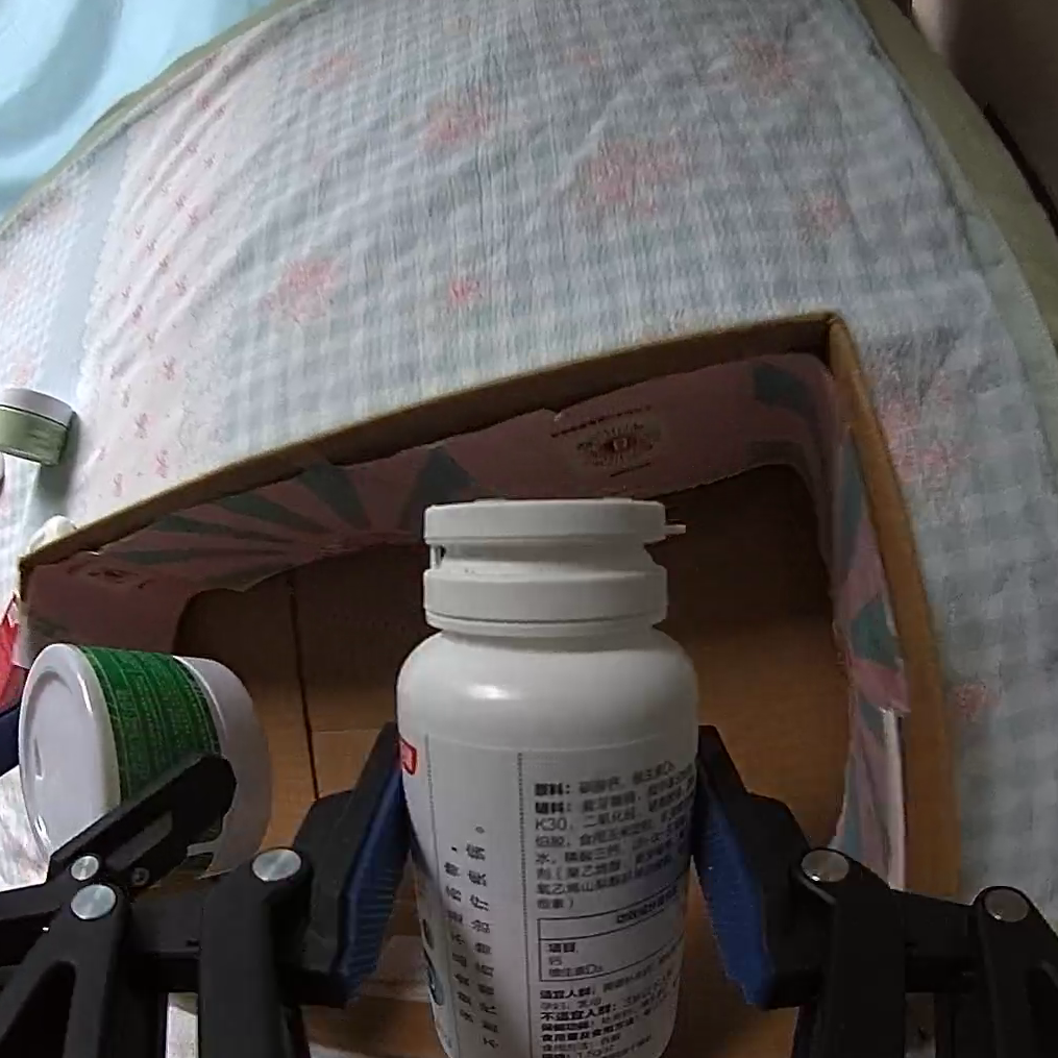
**If the white lid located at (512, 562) tows the white-lidded jar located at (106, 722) behind it, which way is the pair heading in the image, right or left?**
right

**Suppose the robot's fingers can barely span the white lid. Would they span the white pill bottle located at (546, 713)?**
no

**If the white-lidded jar slid into the white lid, which way would the white lid get knocked from the camera's view, right or left?**
right

**Sorting by position in the frame with the highest in the image listed first, which of the white-lidded jar or the white lid comes first?**
the white lid

**If the two objects were actually the same size, which would look smaller in the image, the white-lidded jar or the white pill bottle located at (546, 713)?**
the white-lidded jar

**If the arm's fingers were set just wide enough for the white pill bottle located at (546, 713), would they be too narrow for the white lid?**
no

